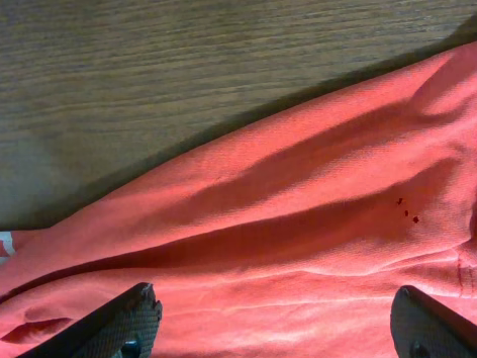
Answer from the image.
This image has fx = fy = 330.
Along where the gripper points, the separation between its tips and the fabric at pixel 372,193 is 9.5 cm.
The sideways correction needed to align the end effector with the fabric at pixel 372,193 is 5.5 cm to the right.
